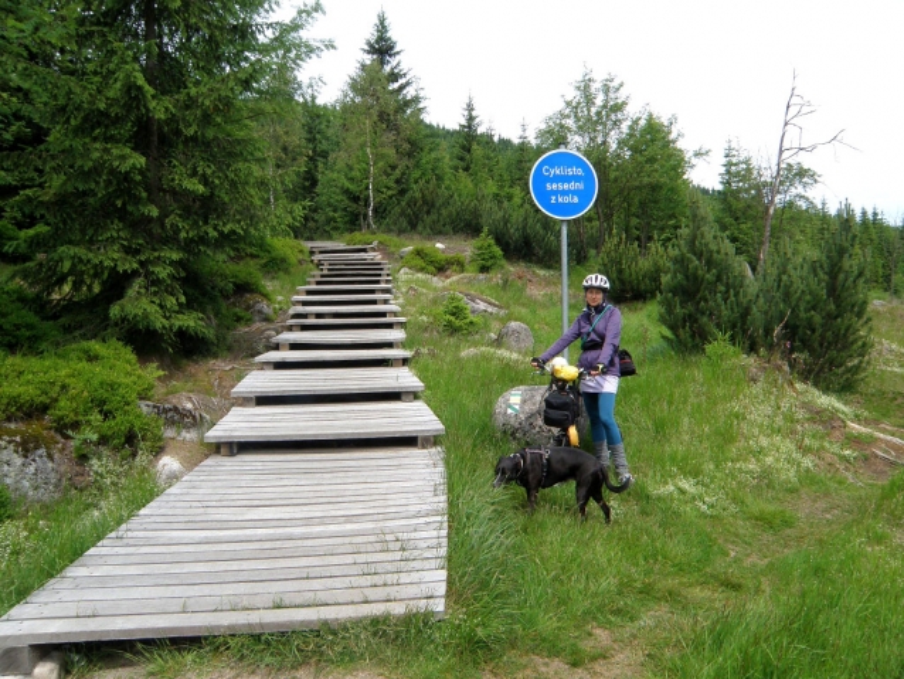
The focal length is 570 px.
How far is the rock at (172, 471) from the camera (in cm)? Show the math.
Edge pixels: (157, 481), (179, 462)
Actual size ≈ 25.4 cm
Apparent size = √((179 − 157)² + (481 − 462)²) = 29 px
Distance from the camera = focal length × actual size / apparent size = 570 × 25.4 / 29 = 499.2 cm
